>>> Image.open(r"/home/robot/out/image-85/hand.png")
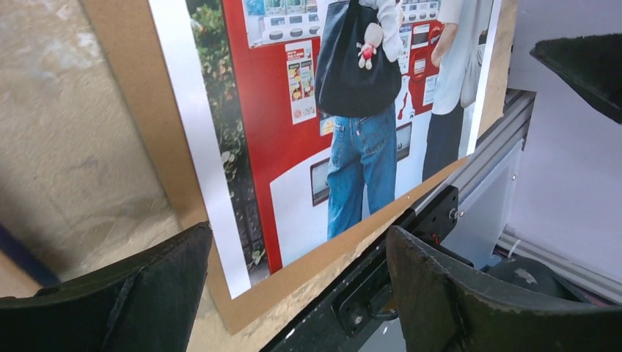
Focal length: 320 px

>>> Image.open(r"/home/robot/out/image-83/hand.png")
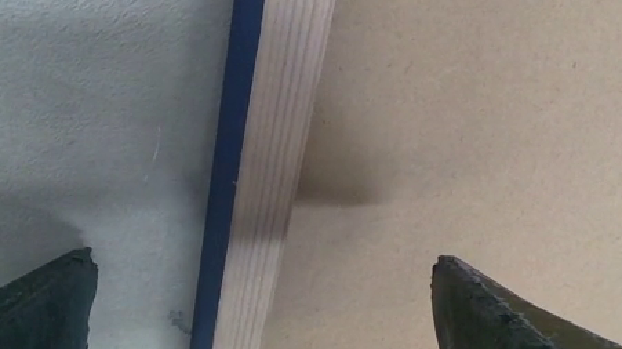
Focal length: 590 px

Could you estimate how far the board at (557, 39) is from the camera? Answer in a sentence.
The camera is 171 mm from the board at (557, 39).
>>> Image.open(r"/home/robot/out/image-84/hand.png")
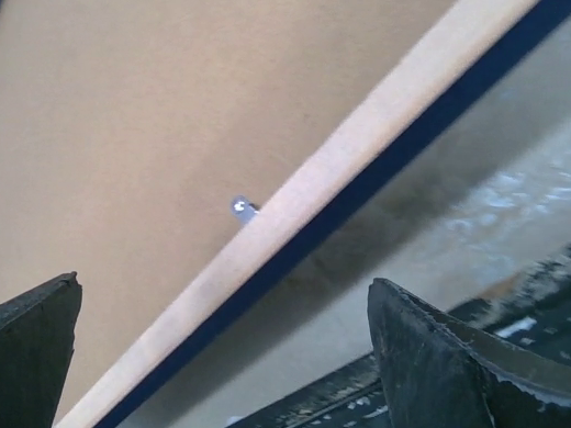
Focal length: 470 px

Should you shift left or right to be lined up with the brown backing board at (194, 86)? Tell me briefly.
Going by the photo, left.
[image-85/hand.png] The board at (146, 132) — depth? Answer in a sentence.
I'd estimate 135 mm.
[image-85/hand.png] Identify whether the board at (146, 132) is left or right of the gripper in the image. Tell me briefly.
Left for the board at (146, 132).
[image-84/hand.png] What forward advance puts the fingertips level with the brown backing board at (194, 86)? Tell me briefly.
Around 158 mm forward.
